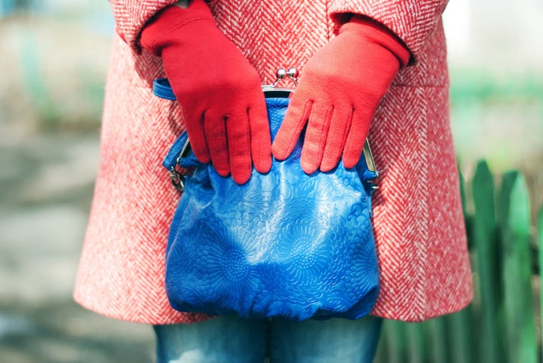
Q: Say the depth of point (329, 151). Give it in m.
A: Approximately 1.24 m
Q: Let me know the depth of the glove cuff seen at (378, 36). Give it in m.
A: Approximately 1.24 m
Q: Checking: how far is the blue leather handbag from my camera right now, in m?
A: Approximately 1.23 m
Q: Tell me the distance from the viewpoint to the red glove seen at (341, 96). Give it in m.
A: Approximately 1.23 m
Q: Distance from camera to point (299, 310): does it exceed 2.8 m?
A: No
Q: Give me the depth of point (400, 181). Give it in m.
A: Approximately 1.35 m
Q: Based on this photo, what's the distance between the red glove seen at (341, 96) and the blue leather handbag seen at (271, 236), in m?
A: Approximately 0.18 m
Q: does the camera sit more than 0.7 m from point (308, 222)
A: Yes
